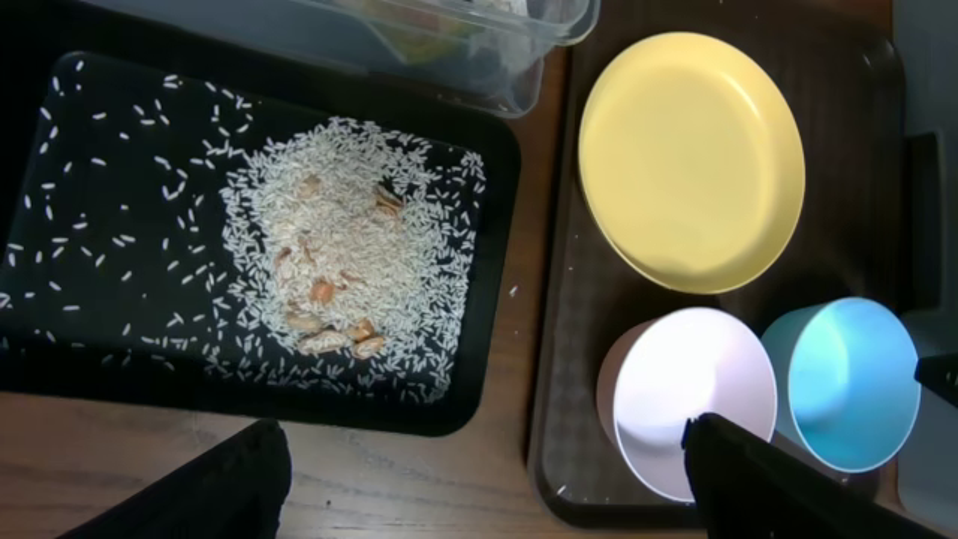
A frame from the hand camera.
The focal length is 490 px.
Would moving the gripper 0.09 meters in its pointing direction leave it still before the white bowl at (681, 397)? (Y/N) Y.
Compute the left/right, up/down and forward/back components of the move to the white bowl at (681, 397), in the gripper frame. 0.142 meters right; 0.161 meters down; 0.200 meters forward.
